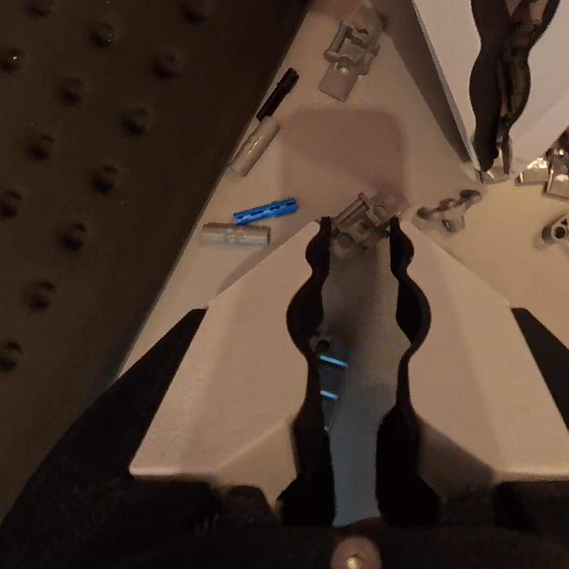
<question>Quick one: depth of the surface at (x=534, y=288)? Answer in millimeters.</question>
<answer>155mm</answer>
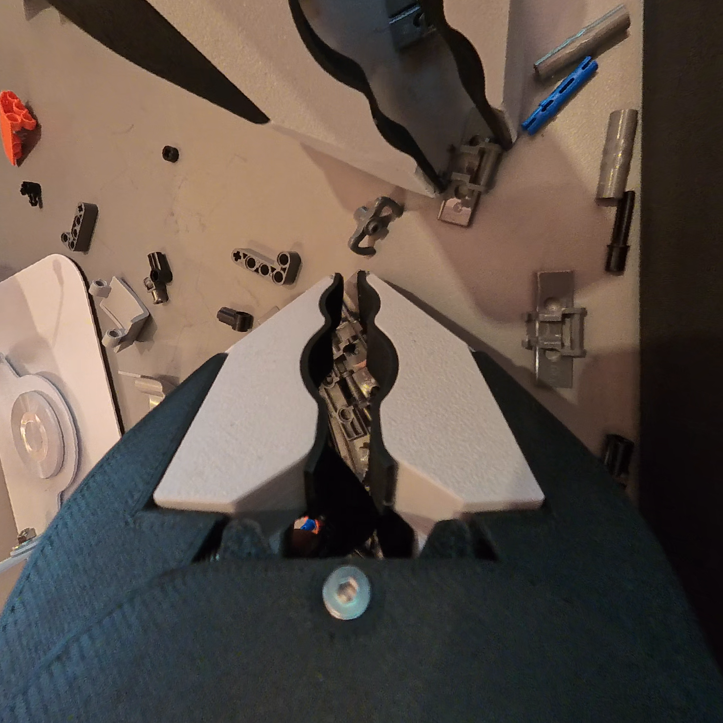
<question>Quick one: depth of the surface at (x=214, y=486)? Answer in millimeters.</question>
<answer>68mm</answer>
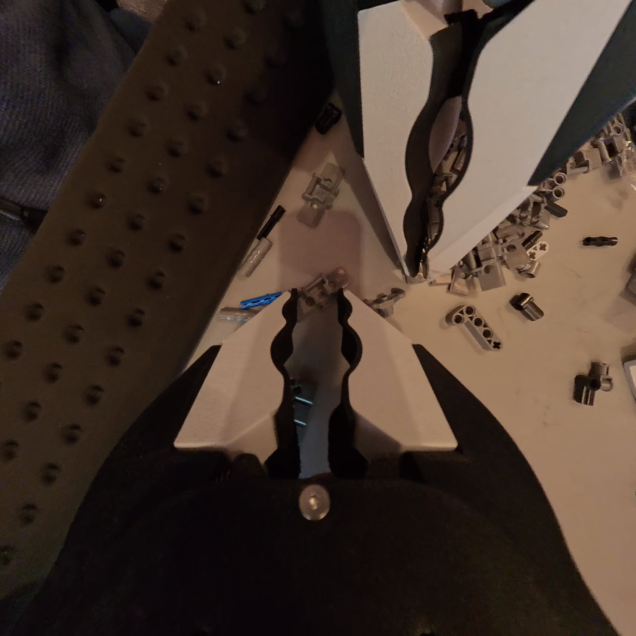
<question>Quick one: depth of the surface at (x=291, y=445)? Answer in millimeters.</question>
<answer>152mm</answer>
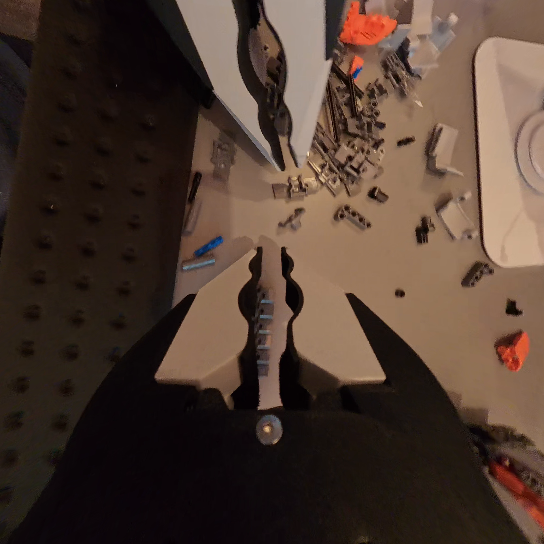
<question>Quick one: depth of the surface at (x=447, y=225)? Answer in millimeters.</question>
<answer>217mm</answer>
